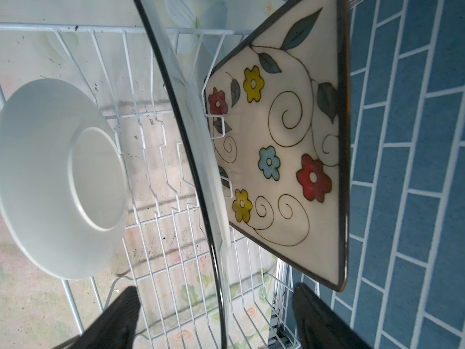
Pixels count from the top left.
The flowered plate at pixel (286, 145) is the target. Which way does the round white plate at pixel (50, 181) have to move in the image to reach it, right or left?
right

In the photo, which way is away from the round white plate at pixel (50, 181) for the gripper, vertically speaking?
down

